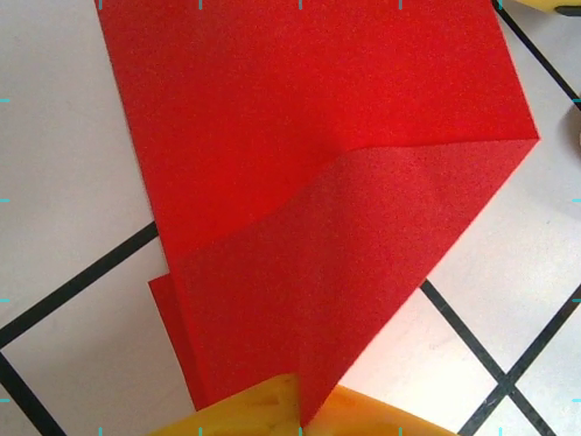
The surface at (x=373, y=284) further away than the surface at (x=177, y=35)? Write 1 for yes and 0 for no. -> 0
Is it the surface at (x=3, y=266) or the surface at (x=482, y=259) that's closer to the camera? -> the surface at (x=3, y=266)
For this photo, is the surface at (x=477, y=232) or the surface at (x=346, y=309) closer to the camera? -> the surface at (x=346, y=309)
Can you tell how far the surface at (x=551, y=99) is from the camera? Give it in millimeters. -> about 172 mm
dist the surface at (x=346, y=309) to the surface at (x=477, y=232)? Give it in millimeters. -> about 83 mm
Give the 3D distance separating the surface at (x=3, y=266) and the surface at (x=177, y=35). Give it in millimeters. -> about 77 mm
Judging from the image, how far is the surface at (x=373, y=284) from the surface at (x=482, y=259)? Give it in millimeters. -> about 79 mm
